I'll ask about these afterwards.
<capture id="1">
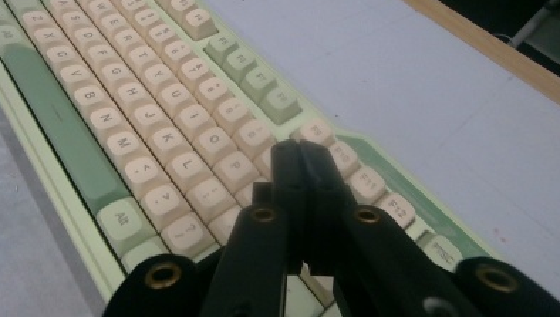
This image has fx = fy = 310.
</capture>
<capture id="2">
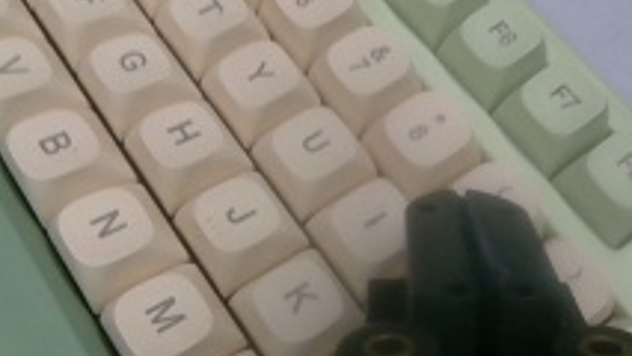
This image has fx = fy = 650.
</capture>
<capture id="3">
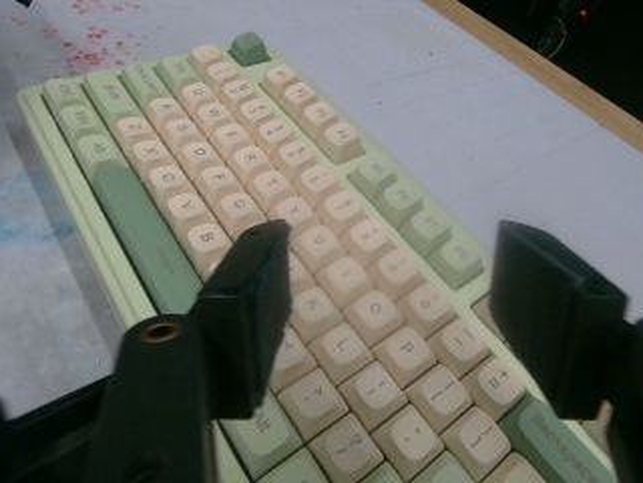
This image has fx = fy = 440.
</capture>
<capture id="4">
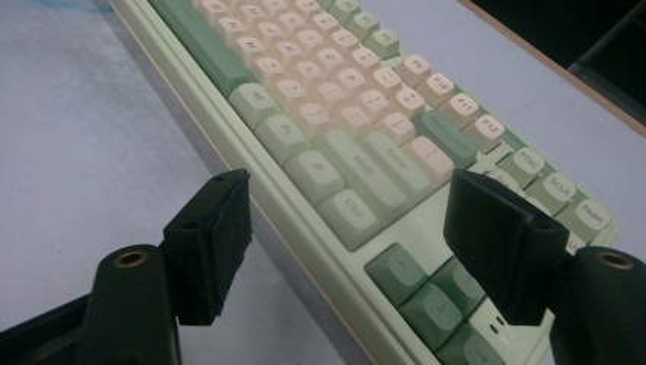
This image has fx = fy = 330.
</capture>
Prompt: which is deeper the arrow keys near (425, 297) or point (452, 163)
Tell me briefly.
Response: Looks like point (452, 163).

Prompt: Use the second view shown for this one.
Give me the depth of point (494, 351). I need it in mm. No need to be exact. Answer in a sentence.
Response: The depth is 72 millimetres.

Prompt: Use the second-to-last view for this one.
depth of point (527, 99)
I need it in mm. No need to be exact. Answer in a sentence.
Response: That's 352 millimetres.

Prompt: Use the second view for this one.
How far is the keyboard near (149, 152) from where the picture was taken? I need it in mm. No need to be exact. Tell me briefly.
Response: Depth: 120 millimetres.

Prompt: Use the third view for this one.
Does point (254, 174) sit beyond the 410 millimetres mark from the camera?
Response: no

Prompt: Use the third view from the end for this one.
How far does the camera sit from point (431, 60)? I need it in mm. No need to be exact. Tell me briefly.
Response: 137 millimetres, roughly.

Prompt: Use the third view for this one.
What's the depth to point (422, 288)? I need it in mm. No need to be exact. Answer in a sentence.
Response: That's 169 millimetres.

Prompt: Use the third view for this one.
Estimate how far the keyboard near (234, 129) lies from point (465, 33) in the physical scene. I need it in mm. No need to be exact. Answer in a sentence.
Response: It comes to 307 millimetres.

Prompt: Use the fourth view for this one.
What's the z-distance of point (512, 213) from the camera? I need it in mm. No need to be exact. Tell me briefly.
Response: About 74 millimetres from the camera.

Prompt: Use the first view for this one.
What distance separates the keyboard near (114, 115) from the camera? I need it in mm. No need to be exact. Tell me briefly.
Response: Close to 158 millimetres.

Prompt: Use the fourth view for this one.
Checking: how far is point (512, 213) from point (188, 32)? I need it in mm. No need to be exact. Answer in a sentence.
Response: It's about 172 millimetres.

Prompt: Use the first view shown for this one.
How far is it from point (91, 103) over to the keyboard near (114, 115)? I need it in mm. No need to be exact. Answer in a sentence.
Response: The distance is about 15 millimetres.

